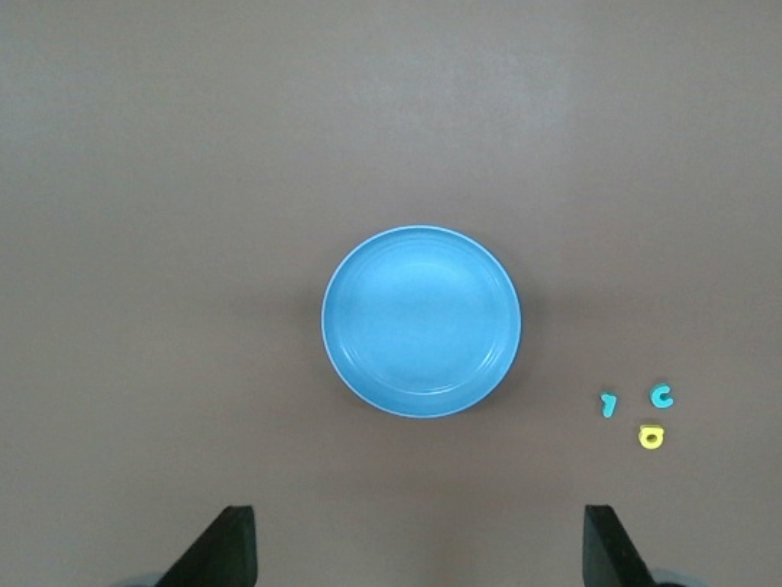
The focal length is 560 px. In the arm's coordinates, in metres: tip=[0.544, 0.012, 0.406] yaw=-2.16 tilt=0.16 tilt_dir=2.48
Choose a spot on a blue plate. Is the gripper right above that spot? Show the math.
Blue plate: at (422, 322)
Where the gripper would land: (450, 268)
Gap right in the image ≈ -0.030 m
Gap up in the image ≈ -0.055 m
Image right, in the arm's axes = (cos(yaw), sin(yaw)) = (cos(-2.16), sin(-2.16)) = (-0.556, -0.831)
Image up, in the arm's axes = (-sin(yaw), cos(yaw)) = (0.831, -0.556)
Move = gap right × image right + gap up × image up = -0.030 × (-0.556, -0.831) + (-0.055) × (0.831, -0.556) = (-0.029, 0.056) m
Goal = tip + move = (0.544, 0.012) + (-0.029, 0.056) = (0.515, 0.068) m
Length of the move = √((-0.029)² + 0.056²) = 0.063 m
Lined up (within 0.02 m)? 0.063 ≥ 0.02, so no
